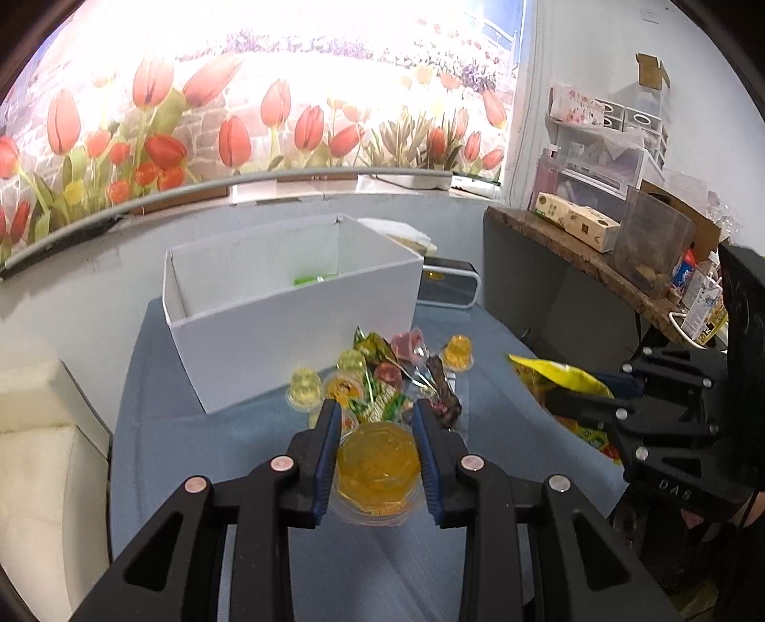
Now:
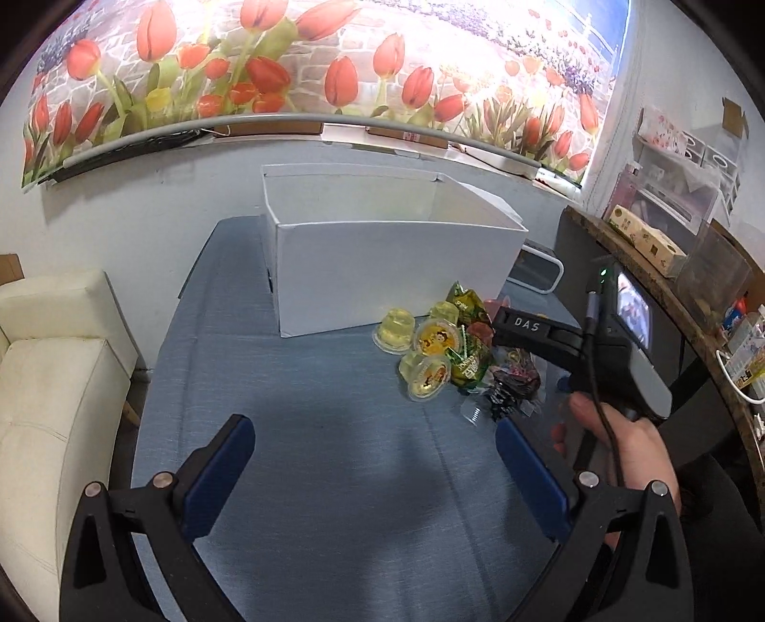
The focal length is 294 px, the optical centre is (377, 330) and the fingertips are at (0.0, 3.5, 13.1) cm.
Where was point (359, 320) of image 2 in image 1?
[272, 384]
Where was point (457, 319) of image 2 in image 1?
[365, 364]
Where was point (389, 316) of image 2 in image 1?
[294, 378]
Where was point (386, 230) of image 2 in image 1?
[278, 301]
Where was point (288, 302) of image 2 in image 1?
[201, 386]
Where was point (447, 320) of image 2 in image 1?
[352, 369]
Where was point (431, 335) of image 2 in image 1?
[336, 388]
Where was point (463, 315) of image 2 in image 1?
[368, 360]
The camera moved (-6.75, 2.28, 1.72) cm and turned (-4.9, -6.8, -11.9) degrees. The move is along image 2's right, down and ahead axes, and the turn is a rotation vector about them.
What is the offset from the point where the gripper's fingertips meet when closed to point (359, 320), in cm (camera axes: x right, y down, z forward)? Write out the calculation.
In image 1: (272, 384)
Lens distortion: too large to triangulate
Estimated depth ≈ 30.3 cm
Right of the camera = (x - centre x) · depth / focal length = (359 - 377) · 30.3 / 294 = -1.9 cm
Down from the camera = (y - centre y) · depth / focal length = (320 - 330) · 30.3 / 294 = -1.0 cm
From the fingertips = (right, down, depth) - fingertips = (-1.9, -1.0, 30.3) - (0.0, 3.5, 13.1) = (-1.9, -4.5, 17.2) cm
Between the fingers? no
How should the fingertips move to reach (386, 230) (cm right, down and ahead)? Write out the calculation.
In image 1: (278, 301)
Lens distortion: too large to triangulate
Estimated depth ≈ 23.5 cm
Right of the camera ≈ 0.8 cm
Down from the camera ≈ -8.3 cm
From the fingertips = (right, down, depth) - fingertips = (0.8, -8.3, 23.5) - (0.0, 3.5, 13.1) = (0.8, -11.8, 10.4) cm
Between the fingers? no
